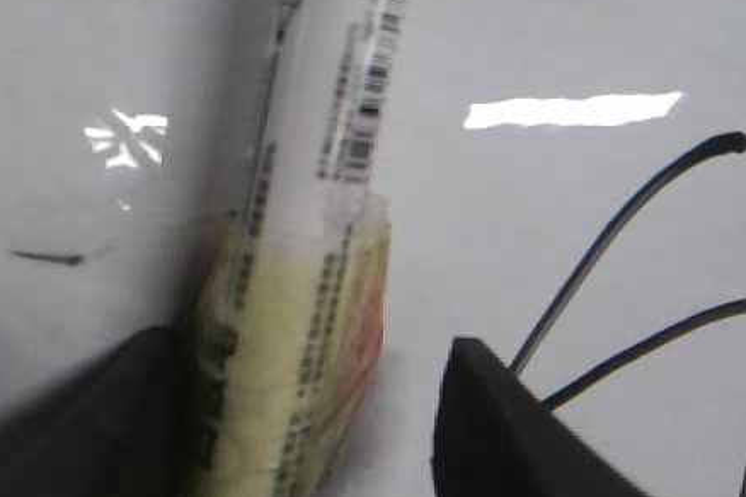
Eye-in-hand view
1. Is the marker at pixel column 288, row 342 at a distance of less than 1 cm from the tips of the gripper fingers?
no
